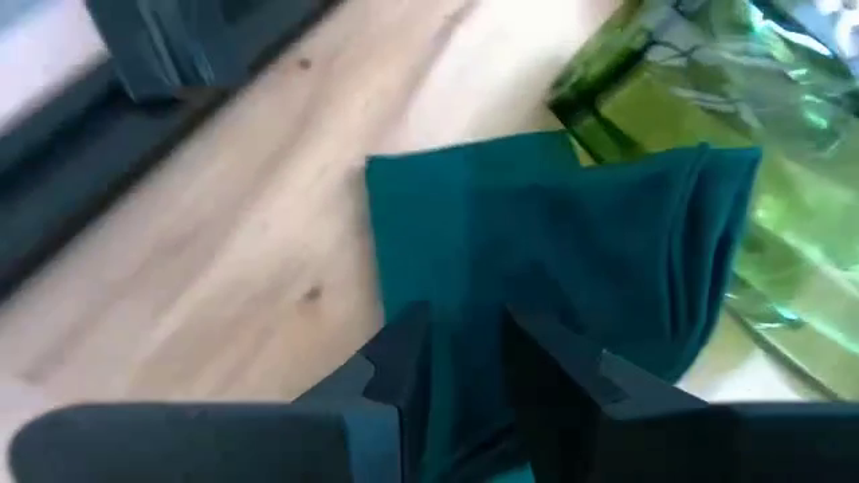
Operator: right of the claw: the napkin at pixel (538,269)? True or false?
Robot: true
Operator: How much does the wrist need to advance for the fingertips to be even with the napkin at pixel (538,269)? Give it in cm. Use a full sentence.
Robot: The approach-axis offset between the TCP and the napkin at pixel (538,269) is 1.7 cm.
